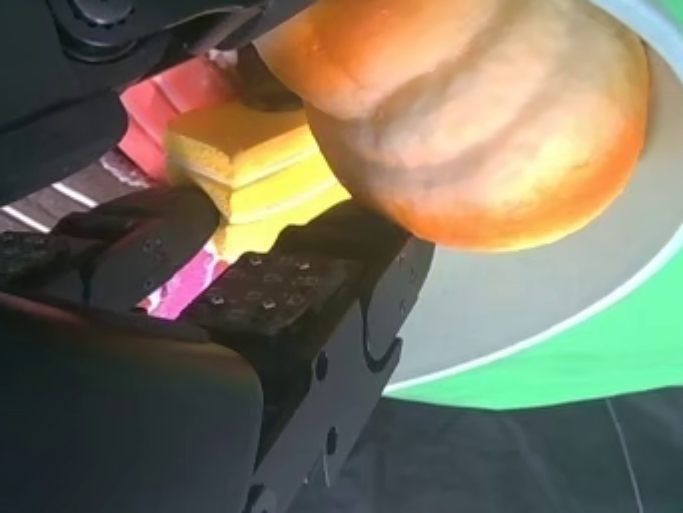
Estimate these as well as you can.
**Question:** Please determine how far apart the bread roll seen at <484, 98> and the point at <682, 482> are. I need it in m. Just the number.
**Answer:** 1.045

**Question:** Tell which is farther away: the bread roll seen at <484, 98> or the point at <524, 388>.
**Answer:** point at <524, 388>

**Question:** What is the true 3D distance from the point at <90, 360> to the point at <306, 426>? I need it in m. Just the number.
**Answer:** 0.043

